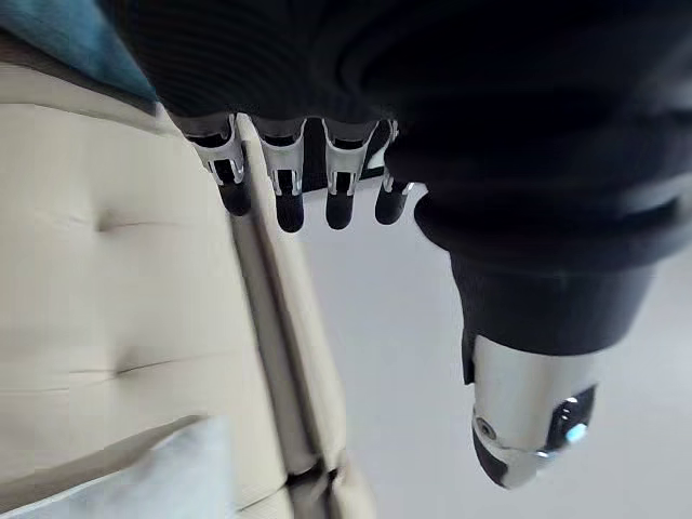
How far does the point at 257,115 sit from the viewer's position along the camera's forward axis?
69 millimetres

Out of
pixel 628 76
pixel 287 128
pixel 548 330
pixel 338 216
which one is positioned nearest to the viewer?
pixel 628 76

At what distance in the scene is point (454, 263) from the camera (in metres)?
0.067

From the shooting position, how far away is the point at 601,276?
0.167 ft

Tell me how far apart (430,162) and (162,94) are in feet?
0.188

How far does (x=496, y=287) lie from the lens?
0.061 meters

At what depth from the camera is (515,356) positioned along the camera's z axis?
0.070 meters

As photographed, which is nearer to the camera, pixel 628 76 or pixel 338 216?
pixel 628 76

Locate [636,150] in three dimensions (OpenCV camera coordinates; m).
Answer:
(0.036, -0.015, 0.041)

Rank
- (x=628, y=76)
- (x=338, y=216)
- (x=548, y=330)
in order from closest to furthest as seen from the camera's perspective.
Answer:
(x=628, y=76)
(x=548, y=330)
(x=338, y=216)

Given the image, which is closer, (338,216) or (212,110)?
(212,110)

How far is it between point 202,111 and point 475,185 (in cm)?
5.9

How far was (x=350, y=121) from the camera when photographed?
0.231ft

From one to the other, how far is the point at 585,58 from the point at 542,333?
0.151ft

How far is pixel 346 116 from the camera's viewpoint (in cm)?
6.7

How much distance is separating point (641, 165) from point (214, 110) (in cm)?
7.6

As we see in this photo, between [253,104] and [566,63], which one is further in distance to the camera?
[253,104]

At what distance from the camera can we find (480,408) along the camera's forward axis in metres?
0.087

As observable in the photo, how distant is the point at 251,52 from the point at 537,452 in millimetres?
109

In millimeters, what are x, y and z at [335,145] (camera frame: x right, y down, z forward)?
(-8, -55, 144)

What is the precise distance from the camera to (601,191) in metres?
0.044

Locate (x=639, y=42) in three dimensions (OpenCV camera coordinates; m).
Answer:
(0.031, -0.024, 0.035)
